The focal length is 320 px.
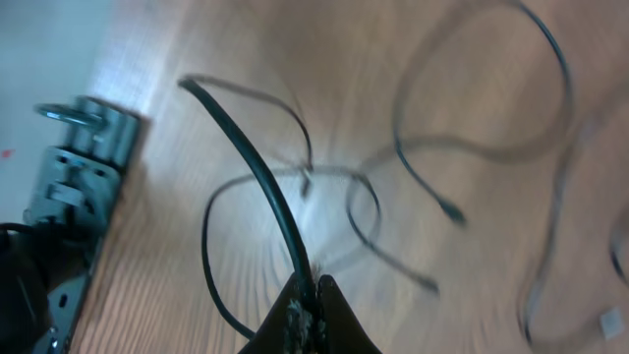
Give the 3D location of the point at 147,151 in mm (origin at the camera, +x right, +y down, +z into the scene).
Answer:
(-179, -27, 339)

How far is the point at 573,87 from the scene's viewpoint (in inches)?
14.60

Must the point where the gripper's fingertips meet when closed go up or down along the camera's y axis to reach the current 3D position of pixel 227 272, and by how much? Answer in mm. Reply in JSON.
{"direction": "down", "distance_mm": 78}

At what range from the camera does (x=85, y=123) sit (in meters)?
0.302

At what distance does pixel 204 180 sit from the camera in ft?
1.151

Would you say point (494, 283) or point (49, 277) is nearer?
point (49, 277)

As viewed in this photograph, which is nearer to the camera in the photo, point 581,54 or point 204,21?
point 204,21

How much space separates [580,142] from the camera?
0.385 metres

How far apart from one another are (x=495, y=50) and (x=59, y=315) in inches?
21.85

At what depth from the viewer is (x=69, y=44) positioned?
1.024ft

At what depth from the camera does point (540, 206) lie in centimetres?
39.7

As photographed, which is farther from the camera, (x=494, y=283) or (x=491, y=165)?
(x=494, y=283)

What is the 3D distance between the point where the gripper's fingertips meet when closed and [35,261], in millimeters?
253

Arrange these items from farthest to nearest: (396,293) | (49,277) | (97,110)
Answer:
1. (396,293)
2. (97,110)
3. (49,277)

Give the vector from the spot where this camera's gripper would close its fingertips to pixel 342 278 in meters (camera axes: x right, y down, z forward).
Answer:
(0.034, 0.089, 0.293)

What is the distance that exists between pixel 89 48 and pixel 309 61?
21.8 cm

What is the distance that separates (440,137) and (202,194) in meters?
0.277

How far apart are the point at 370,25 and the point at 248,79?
0.462ft

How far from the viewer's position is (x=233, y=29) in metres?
0.325

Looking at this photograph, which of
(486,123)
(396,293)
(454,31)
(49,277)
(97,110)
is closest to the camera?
(49,277)

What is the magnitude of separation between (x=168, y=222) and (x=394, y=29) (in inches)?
12.80

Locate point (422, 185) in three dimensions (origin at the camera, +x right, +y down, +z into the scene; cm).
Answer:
(12.5, 0.9, 37.6)

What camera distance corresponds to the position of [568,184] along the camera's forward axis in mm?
395

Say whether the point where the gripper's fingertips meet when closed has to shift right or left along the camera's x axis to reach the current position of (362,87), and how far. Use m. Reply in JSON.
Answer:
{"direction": "right", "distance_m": 0.052}

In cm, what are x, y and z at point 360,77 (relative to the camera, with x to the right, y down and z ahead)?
(4.8, -10.9, 34.5)

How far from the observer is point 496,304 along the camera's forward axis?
0.418 meters

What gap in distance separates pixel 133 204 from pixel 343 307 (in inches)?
13.58
